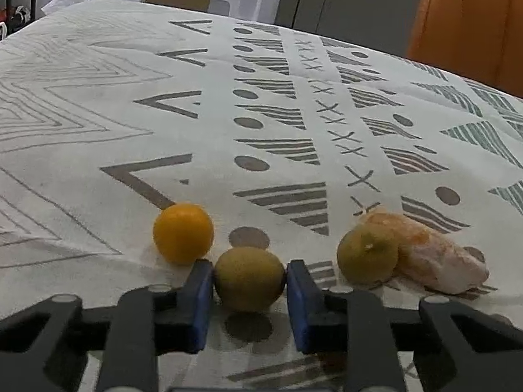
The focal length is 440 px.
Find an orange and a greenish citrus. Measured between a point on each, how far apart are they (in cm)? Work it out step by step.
Orange: at (183, 234), depth ≈ 17.1 cm
Greenish citrus: at (367, 256), depth ≈ 18.0 cm
Offset across the image ≈ 7.7 cm
Depth offset = 18.0 - 17.1 = 0.9 cm
Straight-line distance = √(offset across the image² + depth offset²) = √(7.7² + 0.9²) = 7.8 cm
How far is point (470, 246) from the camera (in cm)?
22.6
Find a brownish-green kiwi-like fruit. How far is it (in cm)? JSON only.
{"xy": [249, 277], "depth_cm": 14.3}
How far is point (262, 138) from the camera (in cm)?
26.0
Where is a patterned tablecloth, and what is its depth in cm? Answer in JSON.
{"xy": [21, 156], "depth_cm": 20.2}
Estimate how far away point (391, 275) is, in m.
0.197
